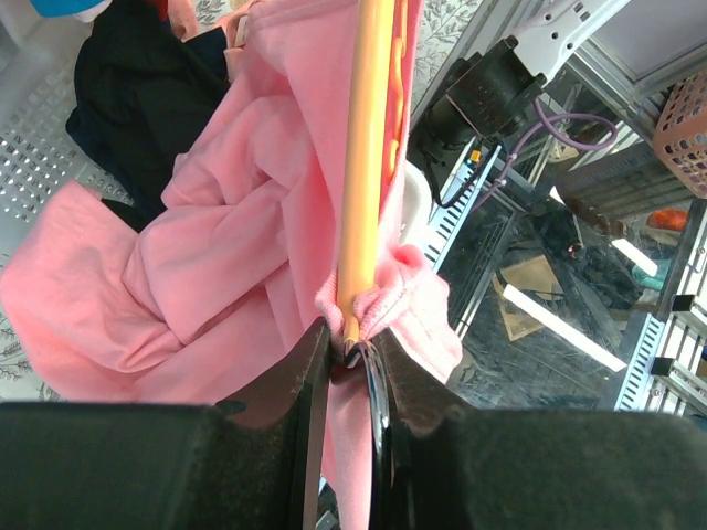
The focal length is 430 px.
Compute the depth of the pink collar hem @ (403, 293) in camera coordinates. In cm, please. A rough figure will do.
Roughly 14cm from the viewpoint.
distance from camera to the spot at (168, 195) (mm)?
The spot at (168, 195) sits about 342mm away.
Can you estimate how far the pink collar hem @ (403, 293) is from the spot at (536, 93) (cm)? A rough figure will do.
38cm
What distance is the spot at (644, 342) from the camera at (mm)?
I'd say 644mm.
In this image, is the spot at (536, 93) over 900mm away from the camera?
no
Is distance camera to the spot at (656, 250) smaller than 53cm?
no
